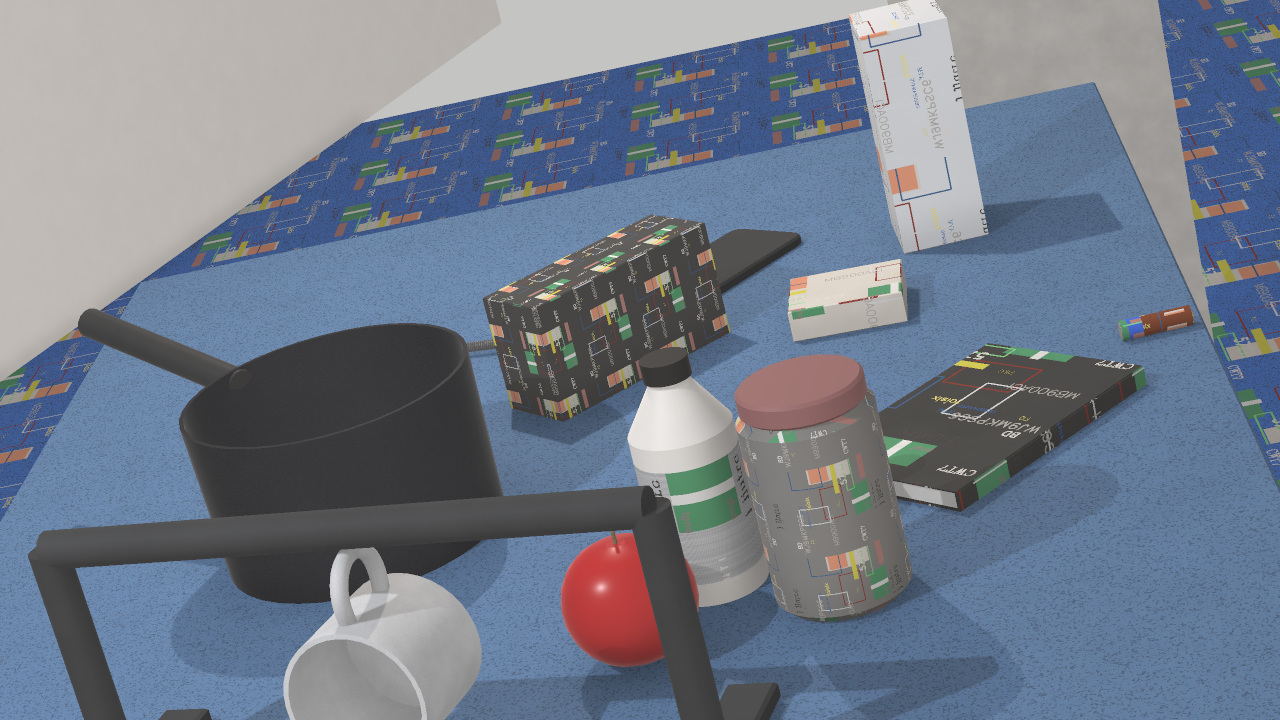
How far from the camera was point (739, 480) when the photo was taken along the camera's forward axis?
163.7 centimetres

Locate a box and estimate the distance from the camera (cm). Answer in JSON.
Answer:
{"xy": [919, 124], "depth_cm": 210.5}

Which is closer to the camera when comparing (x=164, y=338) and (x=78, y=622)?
(x=78, y=622)

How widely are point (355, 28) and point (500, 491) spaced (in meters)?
4.79

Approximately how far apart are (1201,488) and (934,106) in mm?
543

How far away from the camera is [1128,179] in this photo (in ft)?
7.17

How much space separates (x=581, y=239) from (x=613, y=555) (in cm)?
82.0

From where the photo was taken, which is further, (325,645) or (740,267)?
(740,267)

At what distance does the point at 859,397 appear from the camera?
1.56m

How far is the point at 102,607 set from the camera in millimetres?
1858

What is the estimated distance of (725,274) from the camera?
85.40 inches

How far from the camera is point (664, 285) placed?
202.2 cm

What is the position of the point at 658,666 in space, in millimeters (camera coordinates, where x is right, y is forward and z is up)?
(11, 1592, -179)

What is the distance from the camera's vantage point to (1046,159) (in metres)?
2.28

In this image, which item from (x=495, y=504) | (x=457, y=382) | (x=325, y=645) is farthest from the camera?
(x=457, y=382)

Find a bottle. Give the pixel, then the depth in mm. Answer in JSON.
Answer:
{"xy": [698, 477], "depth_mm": 1618}

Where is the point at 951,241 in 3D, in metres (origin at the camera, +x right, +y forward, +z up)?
(0.245, 2.140, 0.093)

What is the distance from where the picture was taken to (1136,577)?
5.114ft

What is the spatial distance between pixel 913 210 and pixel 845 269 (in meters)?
0.10
